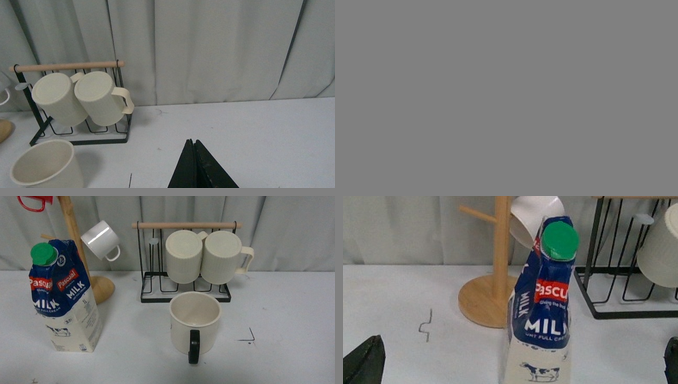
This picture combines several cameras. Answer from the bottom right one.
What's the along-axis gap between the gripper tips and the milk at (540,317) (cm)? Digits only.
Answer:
16.7
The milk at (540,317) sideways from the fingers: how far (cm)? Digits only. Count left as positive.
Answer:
-3.9
